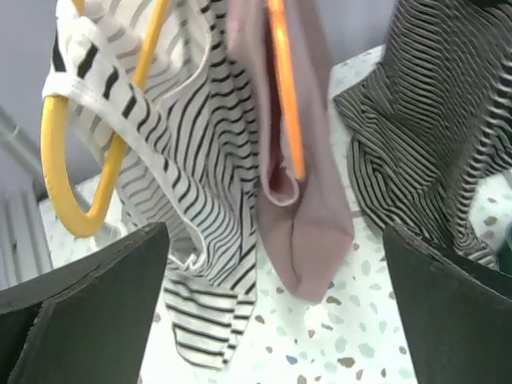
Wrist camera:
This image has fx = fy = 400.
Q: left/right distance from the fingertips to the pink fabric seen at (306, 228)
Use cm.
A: 4.1 cm to the right
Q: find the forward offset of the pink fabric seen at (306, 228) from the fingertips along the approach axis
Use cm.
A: ~22.2 cm
